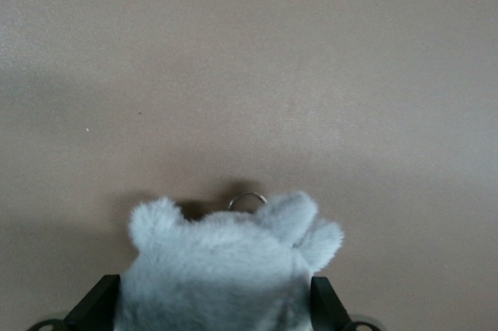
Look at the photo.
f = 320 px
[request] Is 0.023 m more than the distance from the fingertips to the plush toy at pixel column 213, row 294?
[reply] no
